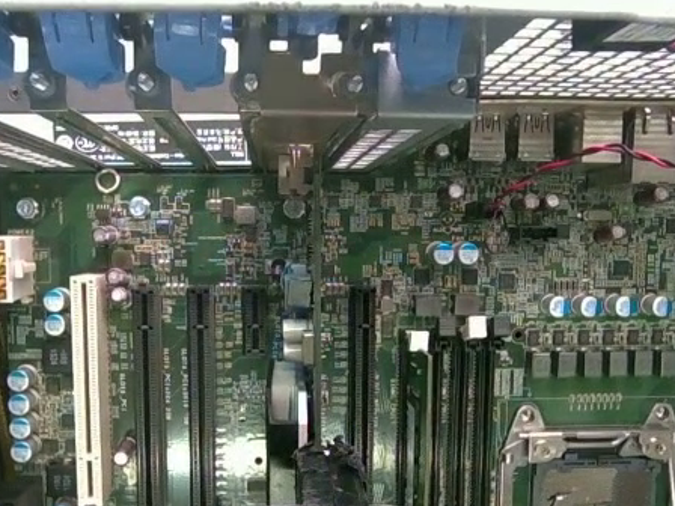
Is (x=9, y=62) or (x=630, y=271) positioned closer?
(x=9, y=62)

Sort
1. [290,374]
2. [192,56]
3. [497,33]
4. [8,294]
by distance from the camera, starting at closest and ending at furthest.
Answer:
[192,56] → [497,33] → [290,374] → [8,294]

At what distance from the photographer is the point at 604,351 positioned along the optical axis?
23.9 centimetres

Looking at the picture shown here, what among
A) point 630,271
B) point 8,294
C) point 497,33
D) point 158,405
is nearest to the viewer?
point 497,33

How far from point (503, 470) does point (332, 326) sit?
9.1 cm

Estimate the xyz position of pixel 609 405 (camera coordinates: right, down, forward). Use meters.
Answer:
(0.109, 0.062, 0.242)

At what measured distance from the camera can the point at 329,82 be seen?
0.388ft

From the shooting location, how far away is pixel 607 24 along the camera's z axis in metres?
0.10

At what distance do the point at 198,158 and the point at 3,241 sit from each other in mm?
72

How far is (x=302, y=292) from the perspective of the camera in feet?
0.56

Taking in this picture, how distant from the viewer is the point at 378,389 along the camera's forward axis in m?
0.23

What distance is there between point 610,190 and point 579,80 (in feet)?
0.25

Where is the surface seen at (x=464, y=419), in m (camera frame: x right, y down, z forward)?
(0.050, 0.066, 0.234)

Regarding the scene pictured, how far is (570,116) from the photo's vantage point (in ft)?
0.71

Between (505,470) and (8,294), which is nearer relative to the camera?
(8,294)

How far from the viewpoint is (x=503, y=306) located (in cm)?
23.6

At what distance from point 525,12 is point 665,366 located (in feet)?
0.68

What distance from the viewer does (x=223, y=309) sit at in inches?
8.82

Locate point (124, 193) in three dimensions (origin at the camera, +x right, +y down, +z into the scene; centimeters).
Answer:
(-8.0, -2.2, 21.8)

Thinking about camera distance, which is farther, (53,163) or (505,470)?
(505,470)

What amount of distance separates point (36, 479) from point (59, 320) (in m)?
0.06

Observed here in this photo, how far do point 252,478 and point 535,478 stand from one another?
11.3cm

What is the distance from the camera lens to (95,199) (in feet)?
0.71
